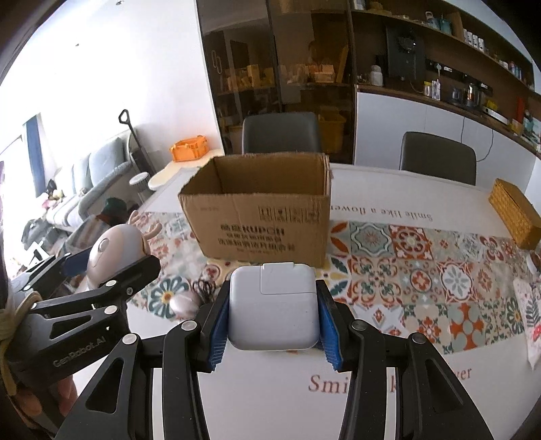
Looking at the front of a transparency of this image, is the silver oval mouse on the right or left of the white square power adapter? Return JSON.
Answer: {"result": "left"}
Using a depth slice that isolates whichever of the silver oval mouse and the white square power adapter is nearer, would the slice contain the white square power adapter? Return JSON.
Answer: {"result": "yes"}
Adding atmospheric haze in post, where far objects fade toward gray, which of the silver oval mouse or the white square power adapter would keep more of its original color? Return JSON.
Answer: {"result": "the white square power adapter"}
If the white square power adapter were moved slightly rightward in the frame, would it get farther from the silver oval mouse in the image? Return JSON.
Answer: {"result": "yes"}
